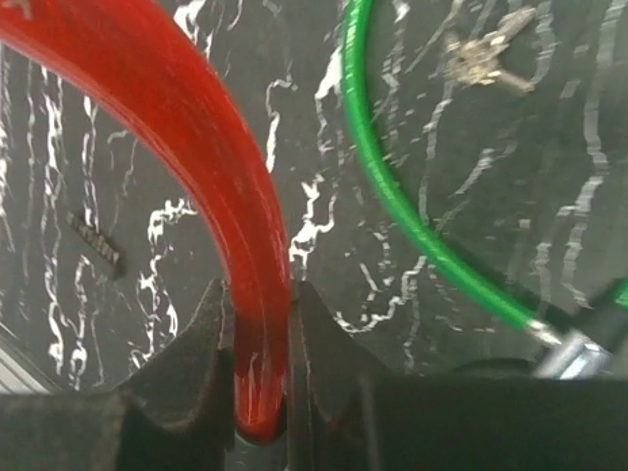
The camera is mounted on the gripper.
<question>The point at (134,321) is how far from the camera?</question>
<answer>48.9cm</answer>
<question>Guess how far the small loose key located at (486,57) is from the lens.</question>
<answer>28.3cm</answer>
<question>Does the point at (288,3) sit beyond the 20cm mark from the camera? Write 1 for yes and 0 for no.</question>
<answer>1</answer>
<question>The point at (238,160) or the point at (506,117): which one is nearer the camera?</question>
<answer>the point at (238,160)</answer>
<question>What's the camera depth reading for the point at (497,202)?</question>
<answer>29.6cm</answer>
